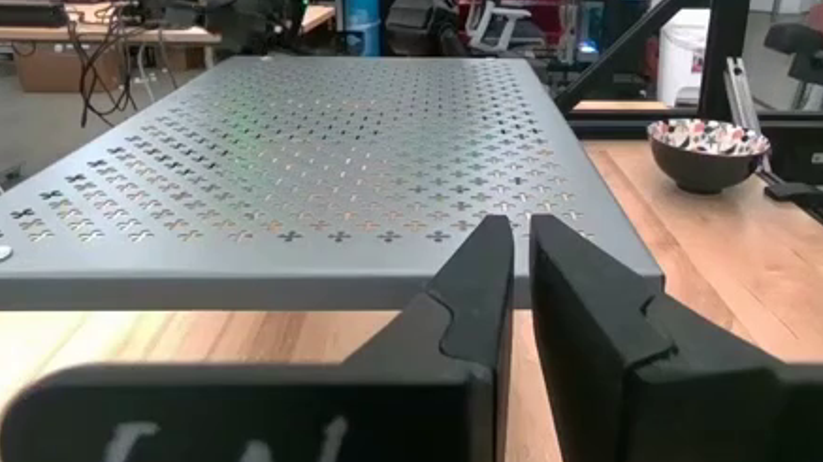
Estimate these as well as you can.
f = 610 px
Relative to where the hand is now, is the grey perforated tray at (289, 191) left or right? Left
The grey perforated tray — depth? 23.4cm
